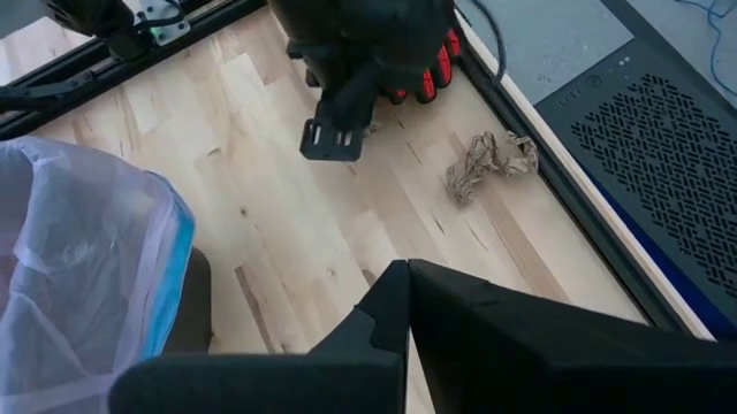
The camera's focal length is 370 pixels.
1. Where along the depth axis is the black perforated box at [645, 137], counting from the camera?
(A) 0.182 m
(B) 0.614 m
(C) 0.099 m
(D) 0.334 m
(B) 0.614 m
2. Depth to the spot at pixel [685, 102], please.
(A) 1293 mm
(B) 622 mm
(B) 622 mm
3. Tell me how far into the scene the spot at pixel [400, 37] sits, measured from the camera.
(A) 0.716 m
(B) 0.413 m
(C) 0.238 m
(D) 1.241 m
(C) 0.238 m
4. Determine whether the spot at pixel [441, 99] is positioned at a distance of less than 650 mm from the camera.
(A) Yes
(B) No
(A) Yes
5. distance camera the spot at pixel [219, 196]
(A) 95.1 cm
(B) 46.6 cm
(B) 46.6 cm
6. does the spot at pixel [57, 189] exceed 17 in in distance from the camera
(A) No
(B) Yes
(A) No
